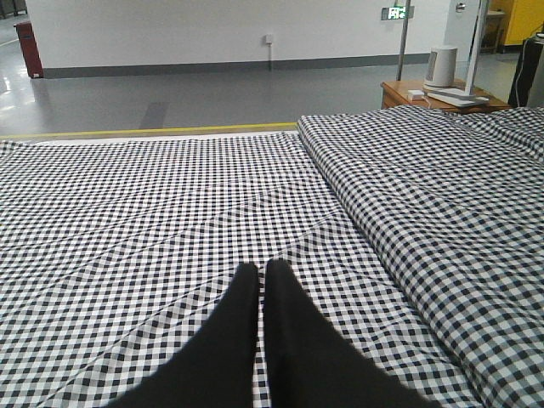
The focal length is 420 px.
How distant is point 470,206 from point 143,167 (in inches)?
35.09

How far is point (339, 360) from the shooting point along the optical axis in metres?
0.071

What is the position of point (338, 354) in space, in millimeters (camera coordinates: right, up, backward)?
(13, -29, -73)

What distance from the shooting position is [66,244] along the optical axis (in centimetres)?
92.8

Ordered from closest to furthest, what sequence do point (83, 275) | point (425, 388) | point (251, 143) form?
point (425, 388)
point (83, 275)
point (251, 143)

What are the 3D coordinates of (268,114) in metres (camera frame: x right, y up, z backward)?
(0.039, 0.588, -3.410)

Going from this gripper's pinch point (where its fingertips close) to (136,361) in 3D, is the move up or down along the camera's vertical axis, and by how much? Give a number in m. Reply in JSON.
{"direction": "down", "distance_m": 0.235}

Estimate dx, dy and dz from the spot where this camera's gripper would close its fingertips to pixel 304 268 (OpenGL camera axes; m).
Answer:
(0.082, -0.131, -0.712)

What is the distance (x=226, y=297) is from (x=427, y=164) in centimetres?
106.0

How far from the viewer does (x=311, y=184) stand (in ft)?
3.741

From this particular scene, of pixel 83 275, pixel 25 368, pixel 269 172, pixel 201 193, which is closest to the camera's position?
pixel 25 368

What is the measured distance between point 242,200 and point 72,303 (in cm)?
46.5

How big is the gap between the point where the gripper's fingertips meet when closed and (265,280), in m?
0.021

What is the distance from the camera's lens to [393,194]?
933mm

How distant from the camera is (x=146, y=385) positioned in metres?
0.061

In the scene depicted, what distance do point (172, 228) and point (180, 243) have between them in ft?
0.220

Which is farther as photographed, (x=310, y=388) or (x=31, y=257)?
(x=31, y=257)

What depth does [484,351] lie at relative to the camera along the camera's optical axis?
0.565 m

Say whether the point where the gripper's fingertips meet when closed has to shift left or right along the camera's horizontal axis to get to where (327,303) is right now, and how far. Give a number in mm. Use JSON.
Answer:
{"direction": "right", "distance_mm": 113}

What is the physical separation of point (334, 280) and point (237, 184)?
0.452 m

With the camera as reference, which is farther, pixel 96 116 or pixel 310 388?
pixel 96 116

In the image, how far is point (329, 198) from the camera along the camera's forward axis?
3.500ft

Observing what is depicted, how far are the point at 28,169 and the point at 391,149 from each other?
1.079m

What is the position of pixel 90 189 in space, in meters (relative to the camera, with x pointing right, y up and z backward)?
(-0.475, -0.007, -1.162)

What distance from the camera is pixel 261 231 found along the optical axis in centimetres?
94.9

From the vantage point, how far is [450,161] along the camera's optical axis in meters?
1.058

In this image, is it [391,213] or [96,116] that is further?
[96,116]
